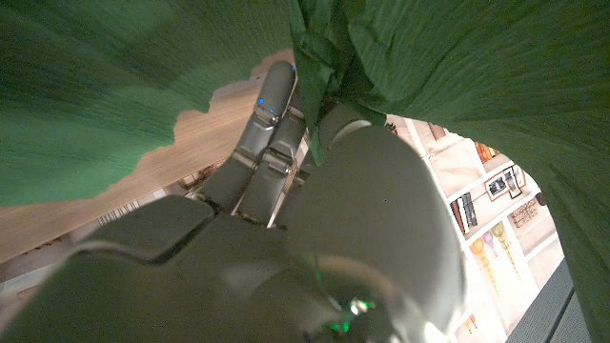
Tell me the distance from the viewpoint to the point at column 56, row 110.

13.2 centimetres.

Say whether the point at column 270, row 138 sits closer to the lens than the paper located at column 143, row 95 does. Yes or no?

Yes.

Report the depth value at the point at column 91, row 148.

17.3 centimetres.

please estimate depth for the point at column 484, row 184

72.9 centimetres.

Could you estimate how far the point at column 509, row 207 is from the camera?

74.8 centimetres.

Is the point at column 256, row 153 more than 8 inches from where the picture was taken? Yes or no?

No.

